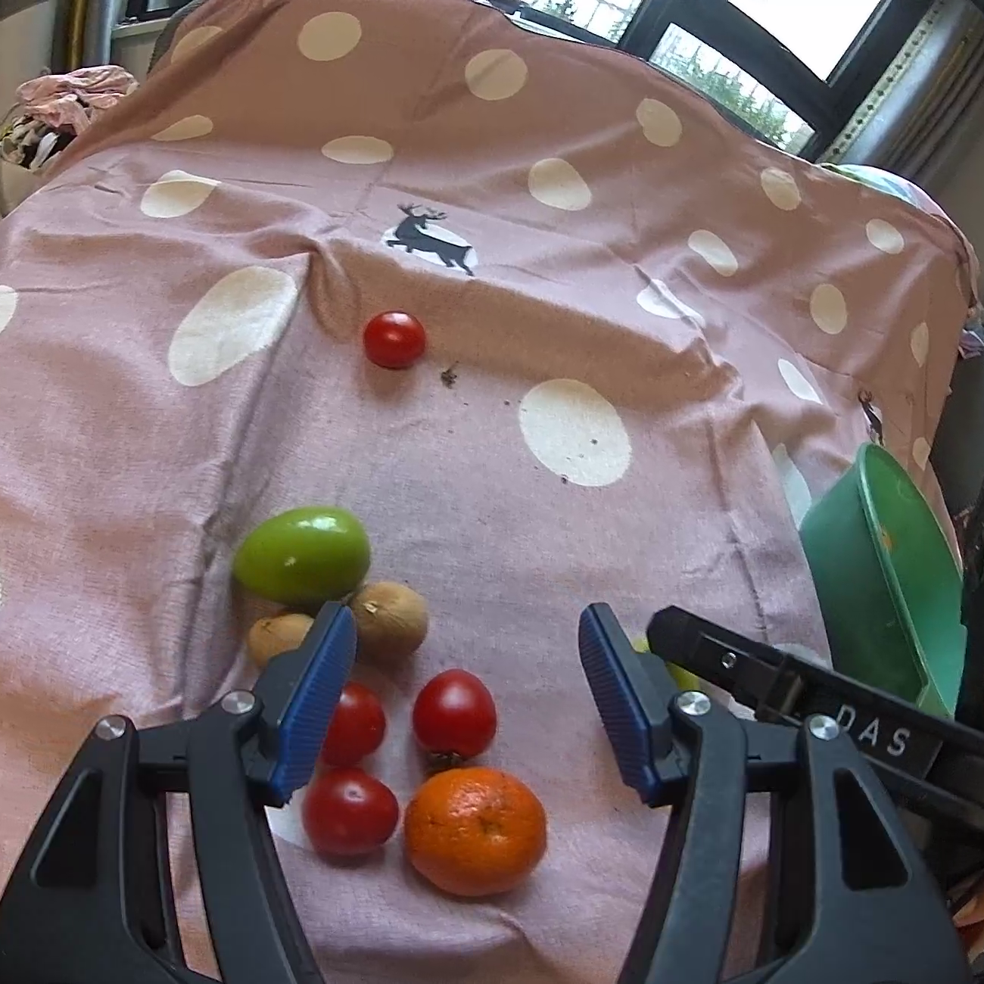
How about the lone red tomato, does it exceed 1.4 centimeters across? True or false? True
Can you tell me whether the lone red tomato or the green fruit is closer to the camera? The green fruit
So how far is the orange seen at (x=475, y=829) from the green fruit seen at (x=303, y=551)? 9.5 centimeters
